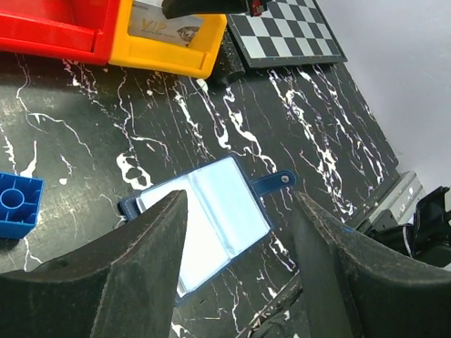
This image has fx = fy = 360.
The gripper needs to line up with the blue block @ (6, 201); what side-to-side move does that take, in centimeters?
left by 14.9 cm
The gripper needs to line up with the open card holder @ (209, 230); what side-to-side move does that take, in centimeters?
left by 3.1 cm
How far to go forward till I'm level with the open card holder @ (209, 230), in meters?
0.087 m
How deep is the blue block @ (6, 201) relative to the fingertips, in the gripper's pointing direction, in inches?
1.6 in
